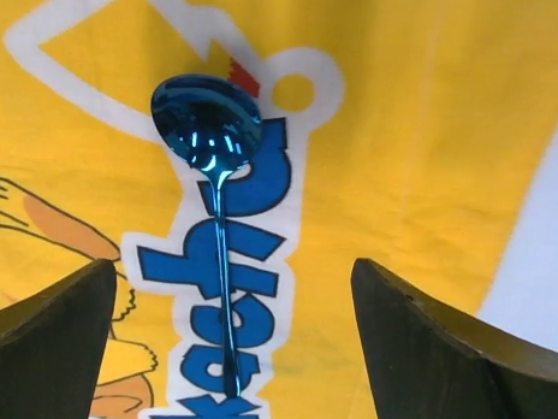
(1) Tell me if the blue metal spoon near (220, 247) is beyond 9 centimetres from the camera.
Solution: Yes
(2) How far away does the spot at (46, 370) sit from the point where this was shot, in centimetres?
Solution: 9.3 centimetres
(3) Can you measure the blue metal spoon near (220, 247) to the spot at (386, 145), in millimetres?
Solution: 86 millimetres
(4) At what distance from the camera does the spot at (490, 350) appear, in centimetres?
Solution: 8.2 centimetres
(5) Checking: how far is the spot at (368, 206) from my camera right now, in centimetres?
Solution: 19.6 centimetres
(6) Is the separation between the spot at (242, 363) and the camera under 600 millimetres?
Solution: Yes
